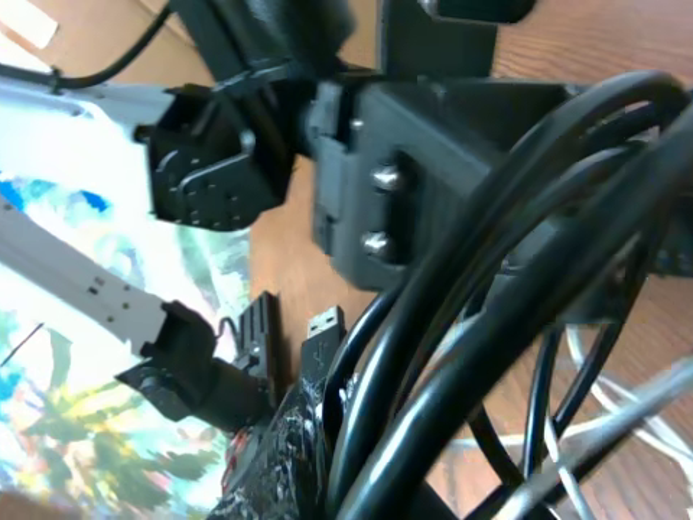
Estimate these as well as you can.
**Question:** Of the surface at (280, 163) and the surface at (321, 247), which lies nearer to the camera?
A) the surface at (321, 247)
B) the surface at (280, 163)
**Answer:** A) the surface at (321, 247)

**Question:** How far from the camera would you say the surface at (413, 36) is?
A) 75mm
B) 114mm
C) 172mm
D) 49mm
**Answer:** C) 172mm

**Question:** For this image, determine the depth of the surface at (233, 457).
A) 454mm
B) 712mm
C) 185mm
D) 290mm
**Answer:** A) 454mm

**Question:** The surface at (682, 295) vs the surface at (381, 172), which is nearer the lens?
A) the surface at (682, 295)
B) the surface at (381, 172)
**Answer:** B) the surface at (381, 172)

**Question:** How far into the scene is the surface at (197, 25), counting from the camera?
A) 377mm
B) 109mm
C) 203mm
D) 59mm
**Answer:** C) 203mm

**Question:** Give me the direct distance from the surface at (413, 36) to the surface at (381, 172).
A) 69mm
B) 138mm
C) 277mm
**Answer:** A) 69mm

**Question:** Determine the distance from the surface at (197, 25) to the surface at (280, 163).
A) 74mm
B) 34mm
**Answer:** A) 74mm

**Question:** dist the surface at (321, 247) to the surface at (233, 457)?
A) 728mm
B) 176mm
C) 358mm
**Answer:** C) 358mm

